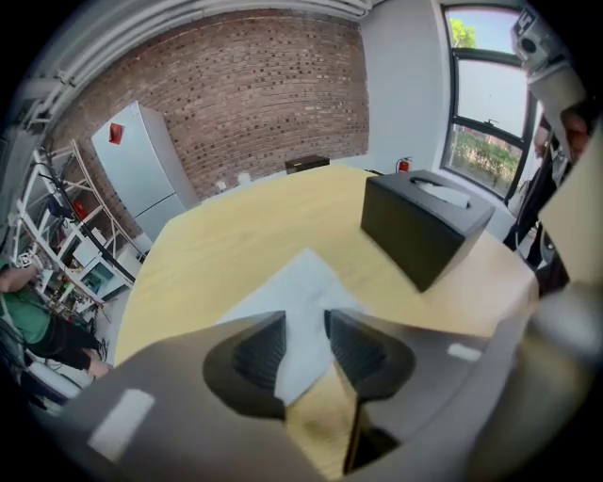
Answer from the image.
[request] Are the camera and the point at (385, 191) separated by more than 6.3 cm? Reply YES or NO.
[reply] YES
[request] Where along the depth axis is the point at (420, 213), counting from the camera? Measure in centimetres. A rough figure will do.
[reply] 10 cm
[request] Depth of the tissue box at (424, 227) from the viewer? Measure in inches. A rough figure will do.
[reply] 4 in
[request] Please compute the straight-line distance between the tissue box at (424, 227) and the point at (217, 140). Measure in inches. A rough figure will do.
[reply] 74 in
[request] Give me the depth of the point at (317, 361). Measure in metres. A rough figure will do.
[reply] 0.09 m
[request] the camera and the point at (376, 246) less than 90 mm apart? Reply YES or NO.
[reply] NO
